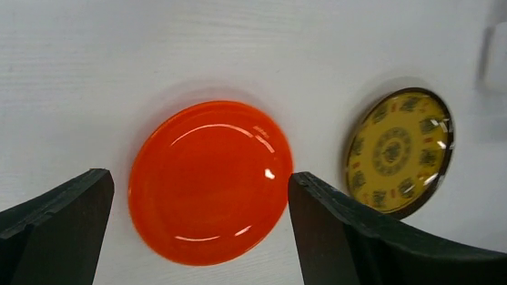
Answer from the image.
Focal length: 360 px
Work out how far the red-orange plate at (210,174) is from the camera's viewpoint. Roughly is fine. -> 308 mm.
